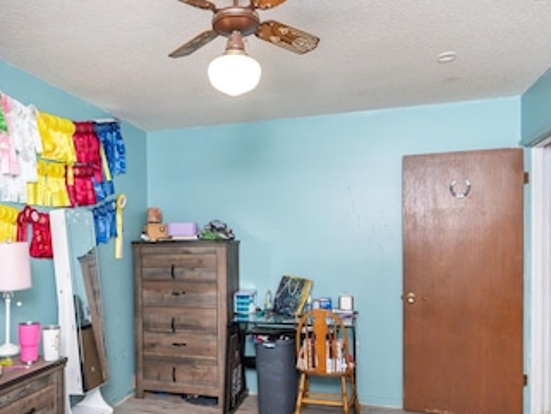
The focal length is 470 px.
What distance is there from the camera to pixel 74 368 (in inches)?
116

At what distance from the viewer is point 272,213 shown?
13.9 feet

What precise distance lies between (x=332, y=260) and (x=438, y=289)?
0.86m

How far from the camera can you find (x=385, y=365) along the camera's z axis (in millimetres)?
3949

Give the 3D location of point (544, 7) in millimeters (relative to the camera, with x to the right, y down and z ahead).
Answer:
(1242, -928, 2376)

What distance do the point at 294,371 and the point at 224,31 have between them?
2.70 meters

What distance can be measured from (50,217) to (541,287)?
3.54 metres

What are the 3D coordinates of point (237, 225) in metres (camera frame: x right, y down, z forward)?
(-0.37, 0.18, 4.29)

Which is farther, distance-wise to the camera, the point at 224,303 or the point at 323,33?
the point at 224,303

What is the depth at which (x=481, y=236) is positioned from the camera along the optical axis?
374cm

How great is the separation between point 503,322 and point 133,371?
302 cm

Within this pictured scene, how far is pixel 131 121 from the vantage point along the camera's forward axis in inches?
162

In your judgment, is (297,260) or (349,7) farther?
(297,260)

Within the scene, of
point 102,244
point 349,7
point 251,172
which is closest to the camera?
point 349,7

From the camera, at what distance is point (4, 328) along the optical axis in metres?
2.59

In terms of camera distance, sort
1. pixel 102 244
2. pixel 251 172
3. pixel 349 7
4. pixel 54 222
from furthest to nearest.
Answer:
pixel 251 172, pixel 102 244, pixel 54 222, pixel 349 7

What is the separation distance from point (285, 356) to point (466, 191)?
6.17ft

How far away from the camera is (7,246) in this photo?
2258 mm

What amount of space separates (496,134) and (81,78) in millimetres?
3147

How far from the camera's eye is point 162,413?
3.56m

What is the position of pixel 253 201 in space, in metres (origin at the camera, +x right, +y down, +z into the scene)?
(-0.23, -0.04, 4.27)

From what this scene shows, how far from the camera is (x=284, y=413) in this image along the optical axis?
3.55 m

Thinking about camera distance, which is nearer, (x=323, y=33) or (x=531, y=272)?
(x=323, y=33)
